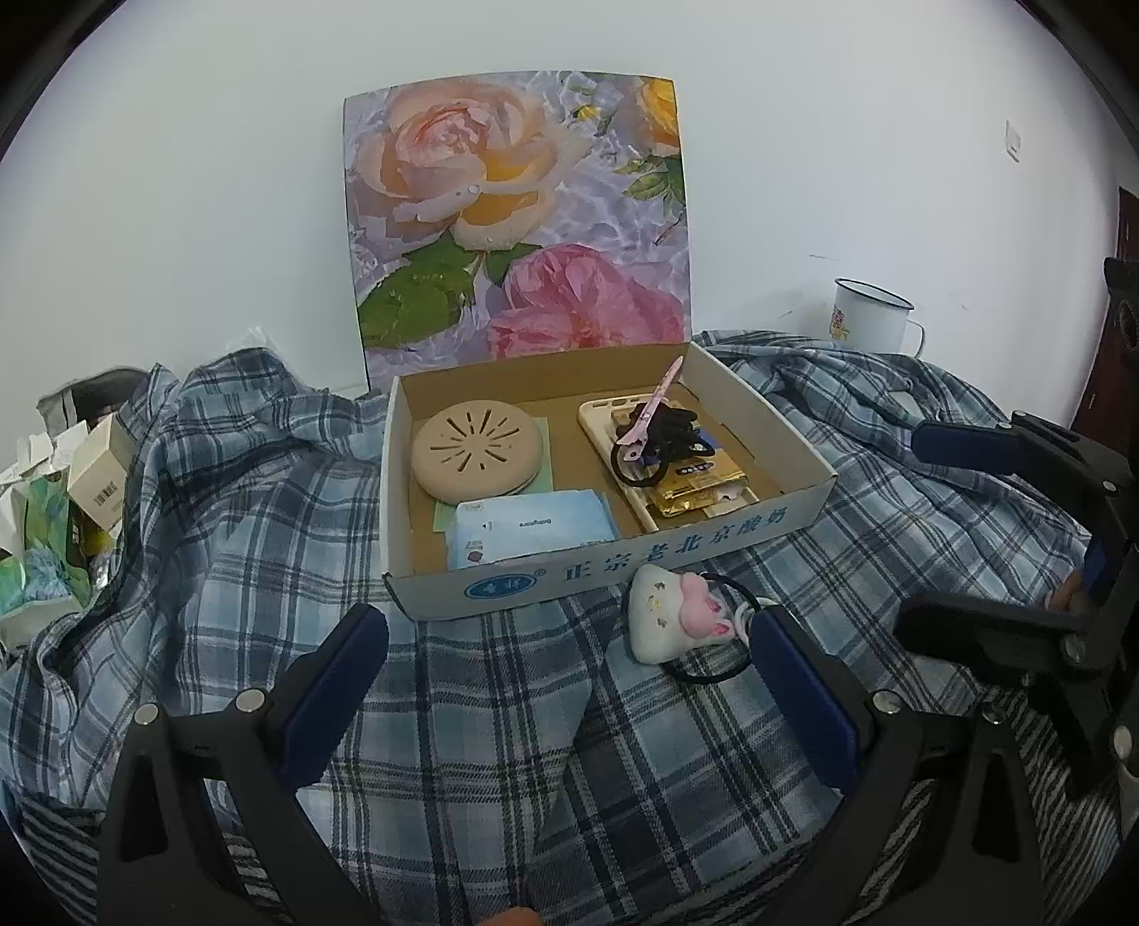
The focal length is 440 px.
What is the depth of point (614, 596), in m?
0.202
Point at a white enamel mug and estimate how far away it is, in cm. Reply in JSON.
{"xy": [868, 320], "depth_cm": 37.9}
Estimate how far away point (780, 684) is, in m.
0.087
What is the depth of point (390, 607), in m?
0.202
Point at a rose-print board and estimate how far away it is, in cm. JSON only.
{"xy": [520, 216], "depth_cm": 31.0}
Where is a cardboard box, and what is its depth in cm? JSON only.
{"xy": [789, 477], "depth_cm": 25.3}
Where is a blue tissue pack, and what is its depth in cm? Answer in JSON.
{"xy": [543, 522], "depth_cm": 20.5}
